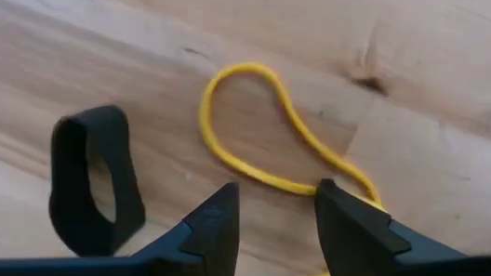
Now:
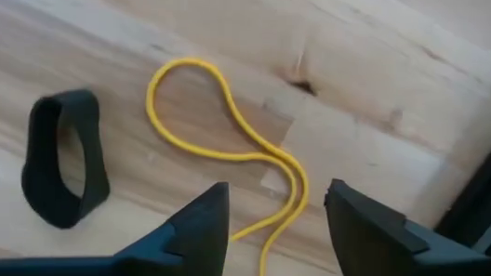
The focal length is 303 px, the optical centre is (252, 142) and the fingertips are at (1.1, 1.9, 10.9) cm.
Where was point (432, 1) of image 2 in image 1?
out of view
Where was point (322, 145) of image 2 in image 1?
[396, 156]
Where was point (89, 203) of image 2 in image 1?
[124, 229]
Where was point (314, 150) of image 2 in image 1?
[386, 162]
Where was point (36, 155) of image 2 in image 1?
[62, 180]
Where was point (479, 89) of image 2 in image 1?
out of view
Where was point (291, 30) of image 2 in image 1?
[354, 15]
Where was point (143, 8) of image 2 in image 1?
[174, 7]
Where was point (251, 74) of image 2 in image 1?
[306, 75]
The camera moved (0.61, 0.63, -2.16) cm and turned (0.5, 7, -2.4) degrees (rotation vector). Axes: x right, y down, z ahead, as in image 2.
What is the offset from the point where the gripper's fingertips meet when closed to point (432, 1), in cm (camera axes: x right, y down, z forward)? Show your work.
Same point in image 1: out of view, so can't triangulate
Depth by eye ≈ 11.2 cm
Right of the camera = (x − centre x) × depth / focal length = (432 − 252) × 11.2 / 303 = 6.7 cm
Down from the camera = (y − centre y) × depth / focal length = (1 − 142) × 11.2 / 303 = -5.2 cm
Offset = (right, down, depth) − fingertips = (6.7, -5.2, 11.2) − (1.1, 1.9, 10.9) = (5.6, -7.1, 0.3) cm
If I closed now, would that point be between the fingertips? no
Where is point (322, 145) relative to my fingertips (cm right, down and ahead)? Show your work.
Same point in image 1: (396, 156)
Lens distortion: small
Without the rotation = (396, 156) rotated by (-0.5, -7, 2.4) degrees = (352, 163)
Parallax in x = 352 − 322 = 30 px
Pixels from centre = 352 − 252 = 100 px
Depth = (focal length × move right − pixels from centre × move ahead) / parallax = (303 × 0.61 − 100 × (-2.16)) / 30 = (184.83 − (-216)) / 30 = 400.83 / 30 = 13.4 cm
Right of the camera = (x − centre x) × depth / focal length = (322 − 252) × 13.4 / 303 = 3.1 cm
Down from the camera = (y − centre y) × depth / focal length = (145 − 142) × 13.4 / 303 = 0.1 cm
Offset = (right, down, depth) − fingertips = (3.1, 0.1, 13.4) − (1.1, 1.9, 10.9) = (2.0, -1.8, 2.5) cm
If I closed now, would that point be between the fingertips? no
